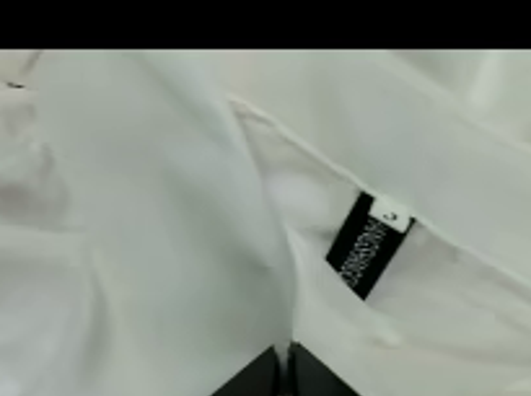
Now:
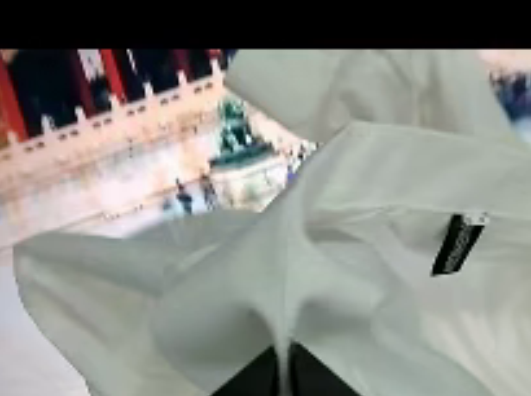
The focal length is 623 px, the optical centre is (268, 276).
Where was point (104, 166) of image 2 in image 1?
out of view
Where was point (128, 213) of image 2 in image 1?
out of view
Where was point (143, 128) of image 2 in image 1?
out of view
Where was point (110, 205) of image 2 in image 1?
out of view
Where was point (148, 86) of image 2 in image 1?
out of view
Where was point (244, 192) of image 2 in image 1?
out of view
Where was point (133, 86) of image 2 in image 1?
out of view
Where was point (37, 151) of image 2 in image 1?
out of view
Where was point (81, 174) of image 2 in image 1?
out of view
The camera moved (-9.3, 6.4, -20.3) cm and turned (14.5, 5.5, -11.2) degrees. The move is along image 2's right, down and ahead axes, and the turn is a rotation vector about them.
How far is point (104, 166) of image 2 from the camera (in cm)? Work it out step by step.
Same point in image 1: out of view, so can't triangulate
Depth ~ 39.5 cm
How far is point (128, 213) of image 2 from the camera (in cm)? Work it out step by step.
Same point in image 1: out of view, so can't triangulate
Depth ~ 39.6 cm
